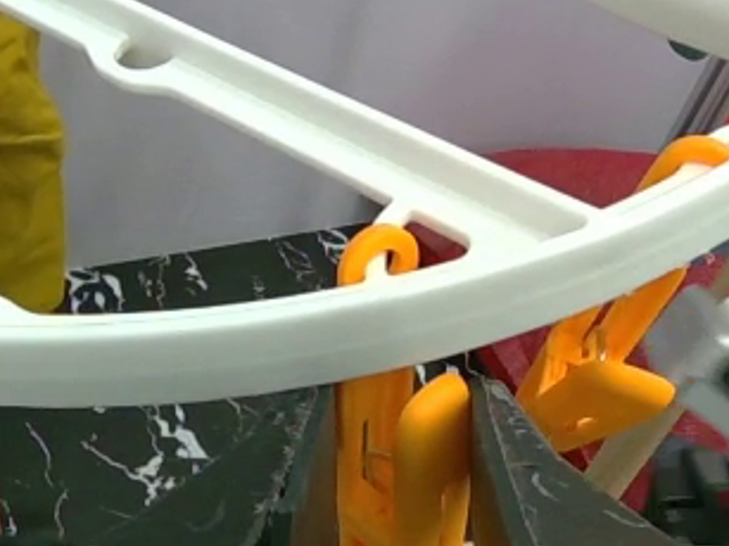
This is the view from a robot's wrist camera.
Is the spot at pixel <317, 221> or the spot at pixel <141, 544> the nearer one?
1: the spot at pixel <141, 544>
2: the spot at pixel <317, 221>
1
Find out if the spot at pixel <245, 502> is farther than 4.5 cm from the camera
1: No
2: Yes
2
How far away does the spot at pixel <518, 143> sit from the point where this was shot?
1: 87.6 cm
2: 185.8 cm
1
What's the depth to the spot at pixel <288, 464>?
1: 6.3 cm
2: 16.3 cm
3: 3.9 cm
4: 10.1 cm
4
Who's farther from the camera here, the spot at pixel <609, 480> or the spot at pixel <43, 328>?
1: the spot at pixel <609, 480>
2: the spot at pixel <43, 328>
1
